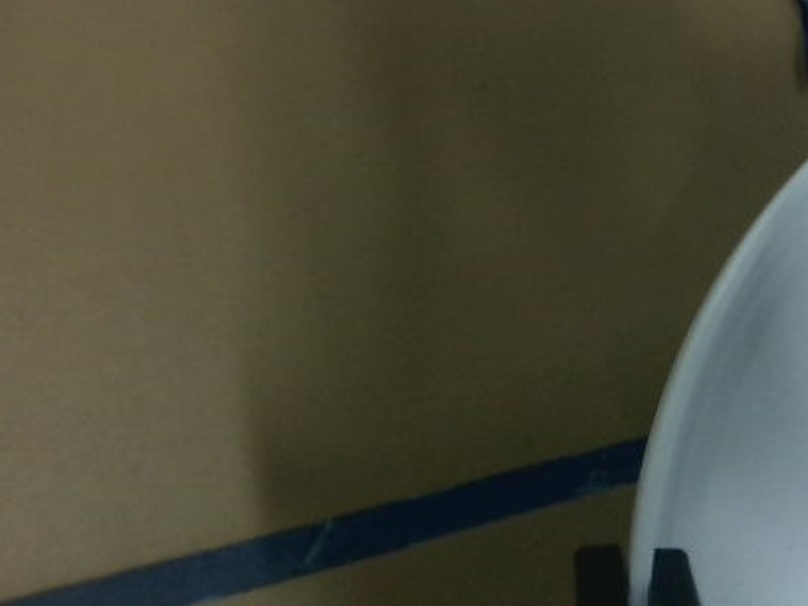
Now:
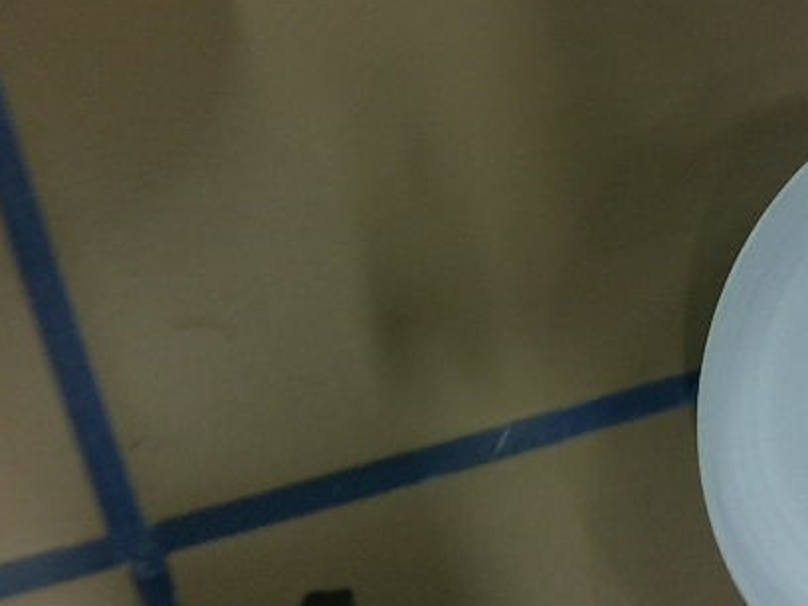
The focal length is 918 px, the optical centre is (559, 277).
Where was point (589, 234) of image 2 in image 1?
[482, 248]
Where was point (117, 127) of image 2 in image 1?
out of view
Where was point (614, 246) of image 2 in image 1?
[515, 267]
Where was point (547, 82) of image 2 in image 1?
[442, 44]
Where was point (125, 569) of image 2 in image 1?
out of view
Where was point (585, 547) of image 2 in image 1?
out of view
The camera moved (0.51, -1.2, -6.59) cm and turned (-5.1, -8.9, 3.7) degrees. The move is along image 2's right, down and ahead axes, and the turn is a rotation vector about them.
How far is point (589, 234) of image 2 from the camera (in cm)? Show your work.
Same point in image 1: (482, 248)
Lens distortion: small
Without the rotation = (482, 248) rotated by (5.1, 8.9, -3.7) degrees = (620, 166)
Parallax in y = 166 - 234 = -68 px
Pixels from centre = 166 - 277 = -111 px
Depth = (focal length × move down - pixels from centre × move ahead) / parallax = (918 × (-1.2) - (-111) × (-6.59)) / (-68) = (-1101.6 - 731.49) / (-68) = -1833.09 / (-68) = 27.0 cm
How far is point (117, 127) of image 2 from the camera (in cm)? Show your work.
Same point in image 1: out of view, so can't triangulate
Depth by eye ≈ 24.1 cm
